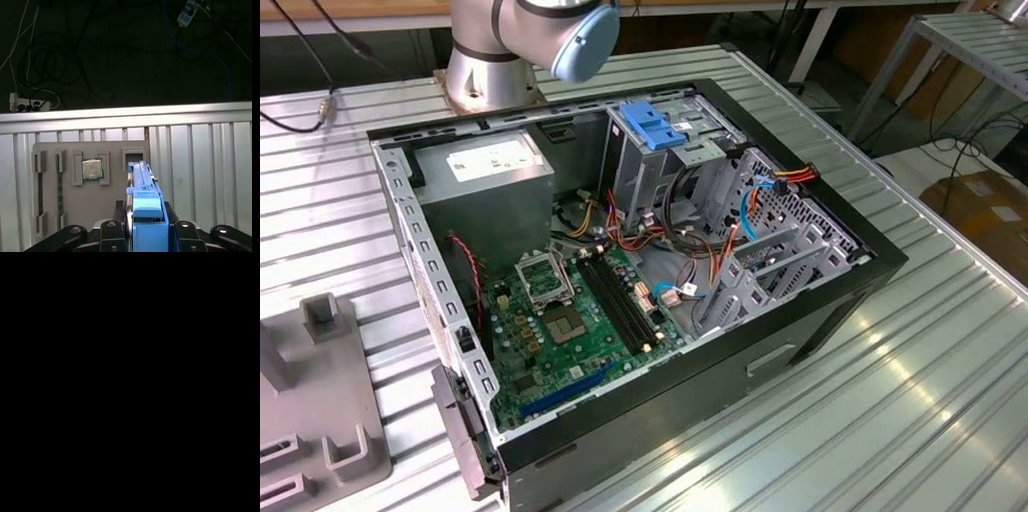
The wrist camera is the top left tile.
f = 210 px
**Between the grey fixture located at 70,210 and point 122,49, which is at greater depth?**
point 122,49

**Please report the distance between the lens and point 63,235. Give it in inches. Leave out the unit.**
3.8

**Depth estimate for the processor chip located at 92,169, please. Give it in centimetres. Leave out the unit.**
35.9

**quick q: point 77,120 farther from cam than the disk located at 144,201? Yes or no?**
yes

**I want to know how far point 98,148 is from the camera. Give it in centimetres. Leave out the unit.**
37.0

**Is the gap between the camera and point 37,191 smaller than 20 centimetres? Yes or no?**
no

